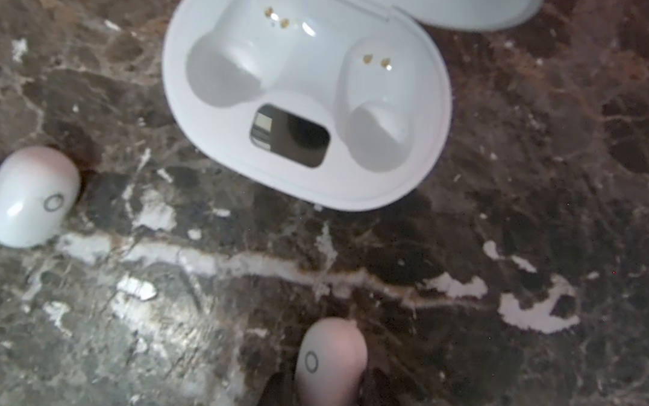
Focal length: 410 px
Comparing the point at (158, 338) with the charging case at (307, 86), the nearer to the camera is the charging case at (307, 86).
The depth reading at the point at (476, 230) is 10 cm.
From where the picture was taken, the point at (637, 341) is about 11 cm away.
